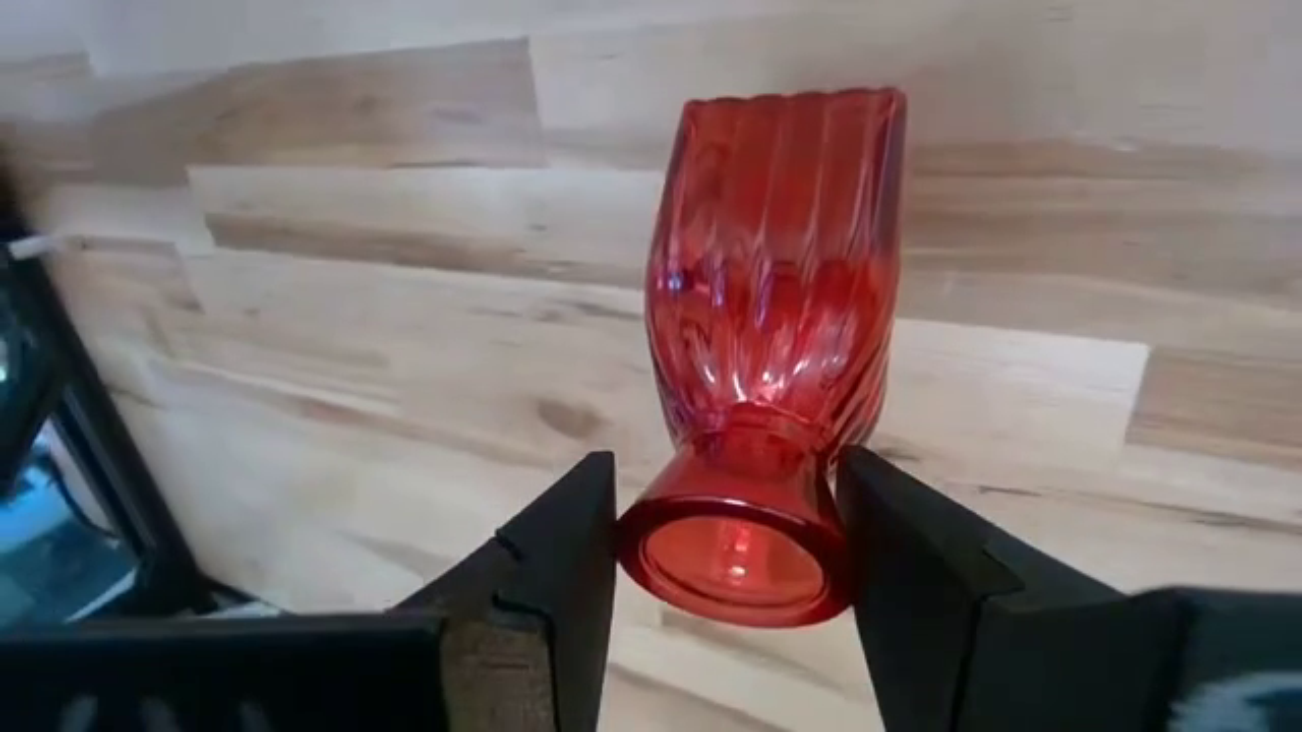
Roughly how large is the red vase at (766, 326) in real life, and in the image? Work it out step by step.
True span ≈ 9.3 cm
Endpoints: (732, 621), (793, 96)
Span in pixels = √((793 − 732)² + (621 − 96)²) = 529 px
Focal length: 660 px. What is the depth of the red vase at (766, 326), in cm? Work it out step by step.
Distance = focal length × true span ÷ span in pixels = 660 × 9.3 ÷ 529 = 11.6 cm
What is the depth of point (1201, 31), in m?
0.15
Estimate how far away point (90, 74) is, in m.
0.34
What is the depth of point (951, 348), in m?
0.20
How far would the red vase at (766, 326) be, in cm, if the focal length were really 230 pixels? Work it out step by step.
Distance = focal length × true span ÷ span in pixels = 230 × 9.3 ÷ 529 = 4.0 cm
